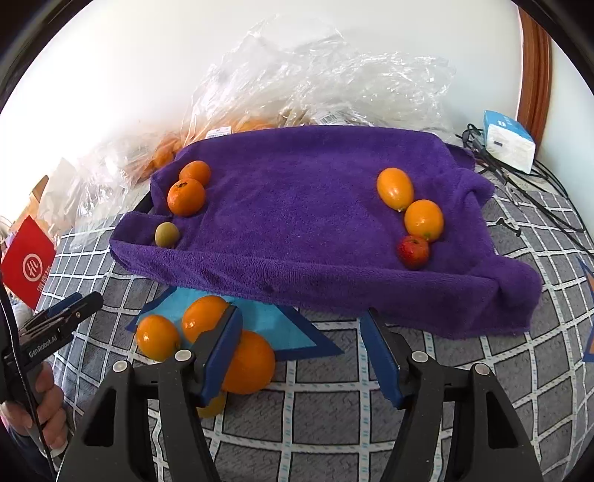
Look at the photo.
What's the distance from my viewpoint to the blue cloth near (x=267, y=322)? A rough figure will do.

14 centimetres

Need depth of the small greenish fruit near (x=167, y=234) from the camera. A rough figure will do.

18 centimetres

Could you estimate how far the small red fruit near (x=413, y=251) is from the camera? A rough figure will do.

14 centimetres

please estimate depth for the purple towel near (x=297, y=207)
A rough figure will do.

20 centimetres

